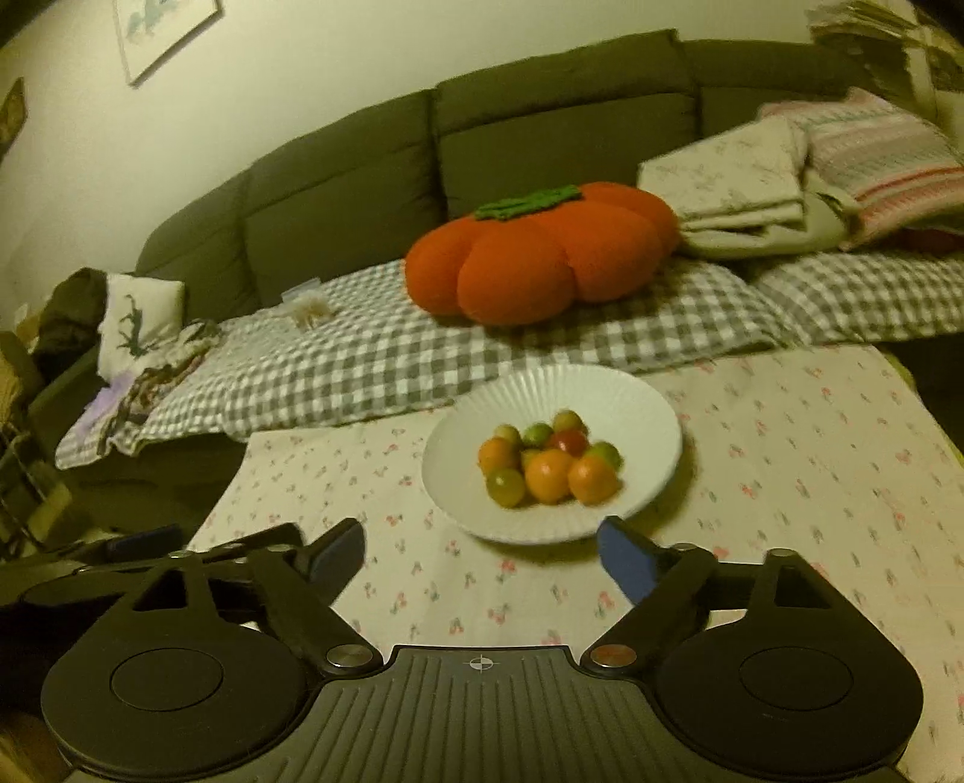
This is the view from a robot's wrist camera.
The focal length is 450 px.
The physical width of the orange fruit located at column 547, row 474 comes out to 3.2 cm.
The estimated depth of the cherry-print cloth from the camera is 30.1 cm.
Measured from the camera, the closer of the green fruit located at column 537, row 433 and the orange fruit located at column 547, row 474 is the orange fruit.
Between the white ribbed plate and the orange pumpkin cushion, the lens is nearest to the white ribbed plate.
